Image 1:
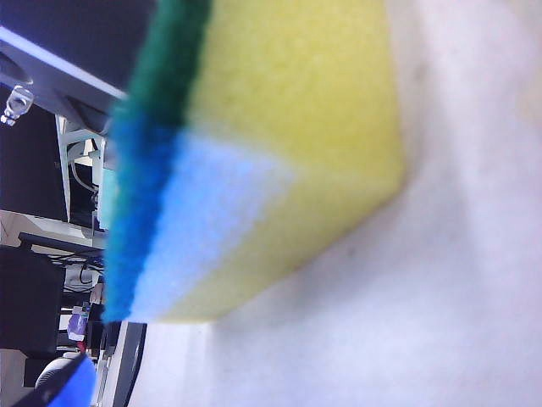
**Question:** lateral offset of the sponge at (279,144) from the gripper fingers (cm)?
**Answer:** Right: 1.0 centimeters.

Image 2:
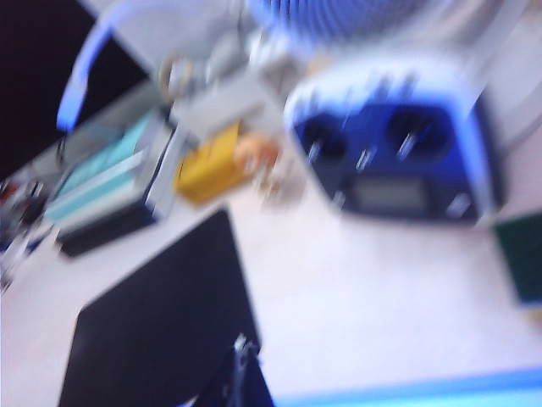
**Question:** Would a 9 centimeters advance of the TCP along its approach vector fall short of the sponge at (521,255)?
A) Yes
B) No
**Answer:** A

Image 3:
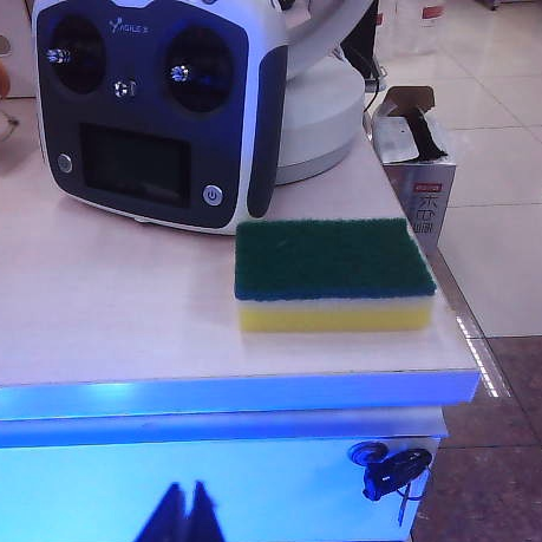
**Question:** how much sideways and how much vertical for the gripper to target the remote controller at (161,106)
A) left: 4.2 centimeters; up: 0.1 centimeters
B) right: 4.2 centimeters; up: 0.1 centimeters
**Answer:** A

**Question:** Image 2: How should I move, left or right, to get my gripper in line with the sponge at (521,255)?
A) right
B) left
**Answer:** A

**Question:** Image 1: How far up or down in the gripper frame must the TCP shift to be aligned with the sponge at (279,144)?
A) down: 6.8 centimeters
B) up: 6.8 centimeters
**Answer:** B

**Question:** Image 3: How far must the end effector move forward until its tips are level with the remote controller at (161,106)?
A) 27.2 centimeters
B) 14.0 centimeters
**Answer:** A

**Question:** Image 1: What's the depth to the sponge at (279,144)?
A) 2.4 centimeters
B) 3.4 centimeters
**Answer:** B

